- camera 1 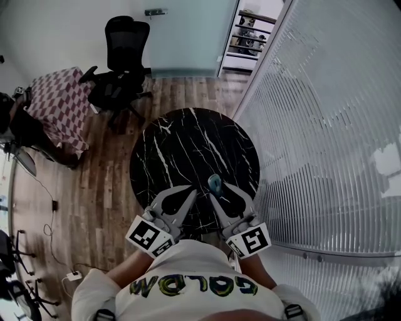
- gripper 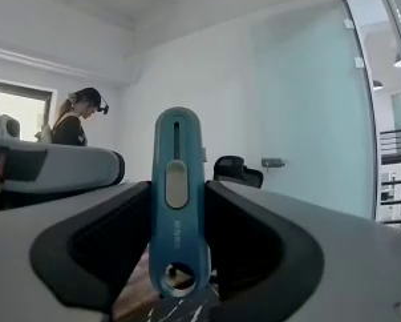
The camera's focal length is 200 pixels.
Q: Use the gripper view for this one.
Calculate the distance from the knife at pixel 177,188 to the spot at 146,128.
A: My estimate is 2.7 m.
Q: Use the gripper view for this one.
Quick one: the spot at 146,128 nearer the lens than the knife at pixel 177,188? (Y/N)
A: N
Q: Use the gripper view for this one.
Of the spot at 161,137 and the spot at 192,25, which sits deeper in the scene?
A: The spot at 192,25, it's more distant.
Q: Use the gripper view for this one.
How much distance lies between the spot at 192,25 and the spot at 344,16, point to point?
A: About 1.7 m, straight-line.
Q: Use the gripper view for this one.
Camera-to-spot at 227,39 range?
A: 1.9 m or so.
